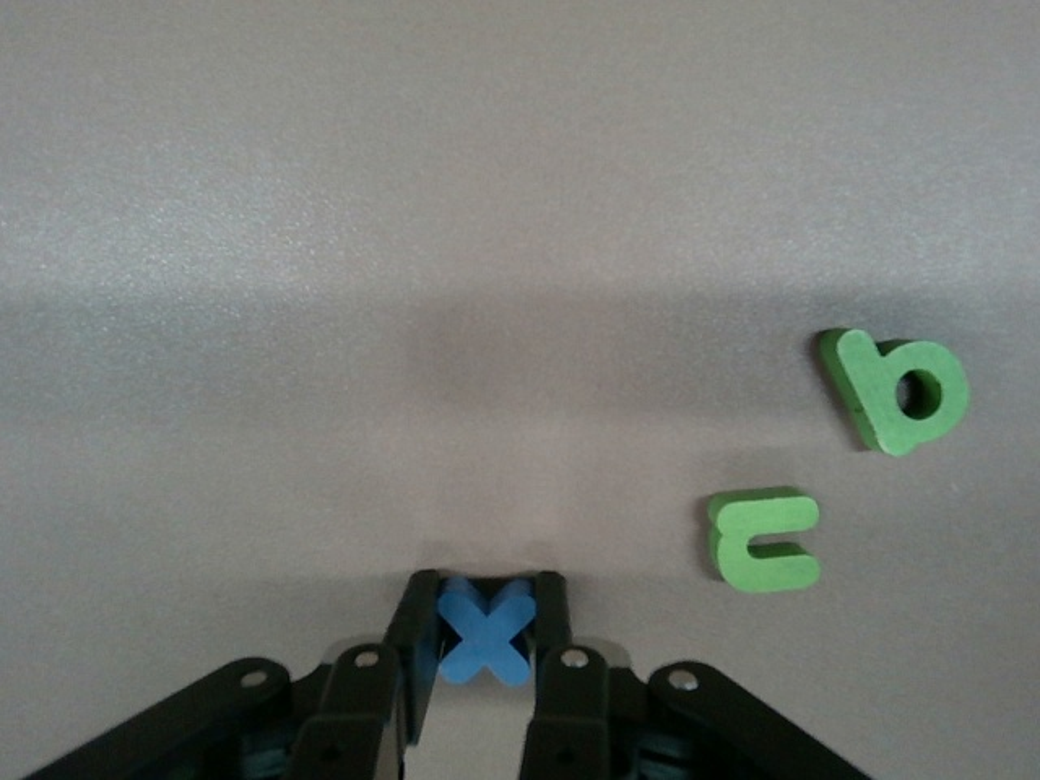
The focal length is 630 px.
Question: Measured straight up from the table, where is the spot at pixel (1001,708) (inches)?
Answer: 0.0

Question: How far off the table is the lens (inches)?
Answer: 5.8

